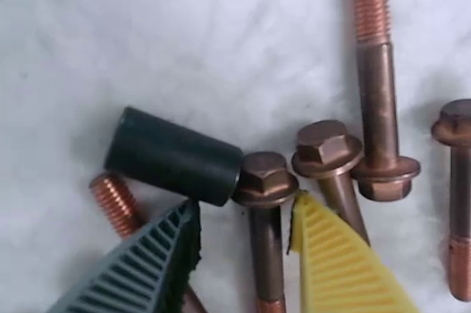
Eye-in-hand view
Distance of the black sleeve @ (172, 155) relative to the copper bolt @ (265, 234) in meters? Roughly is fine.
0.04
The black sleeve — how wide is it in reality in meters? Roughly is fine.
0.02
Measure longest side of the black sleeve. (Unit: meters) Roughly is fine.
0.04
